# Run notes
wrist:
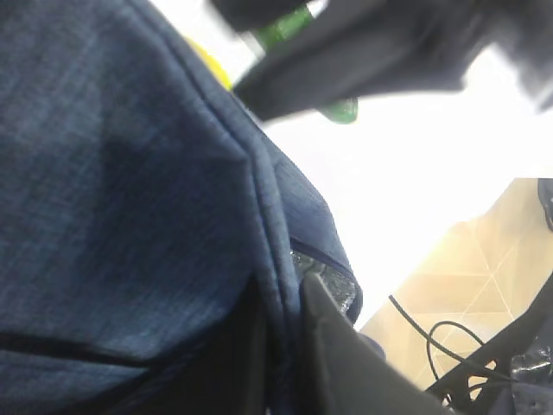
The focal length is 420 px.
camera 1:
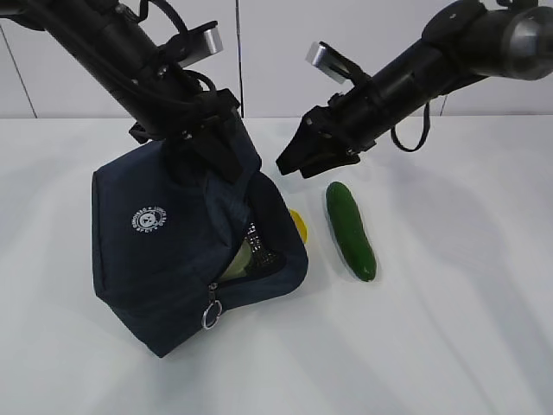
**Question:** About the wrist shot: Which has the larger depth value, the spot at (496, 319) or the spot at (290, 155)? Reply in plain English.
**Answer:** The spot at (496, 319).

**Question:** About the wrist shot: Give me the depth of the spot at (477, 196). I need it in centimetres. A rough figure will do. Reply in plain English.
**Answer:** Roughly 44 cm.

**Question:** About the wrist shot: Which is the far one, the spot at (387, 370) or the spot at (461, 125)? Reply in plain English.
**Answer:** That's the spot at (461, 125).

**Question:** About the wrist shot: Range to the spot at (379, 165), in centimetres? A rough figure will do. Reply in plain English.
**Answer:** The spot at (379, 165) sits about 37 cm away.

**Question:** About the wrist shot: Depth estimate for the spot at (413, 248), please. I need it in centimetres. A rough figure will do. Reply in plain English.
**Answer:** Close to 40 cm.

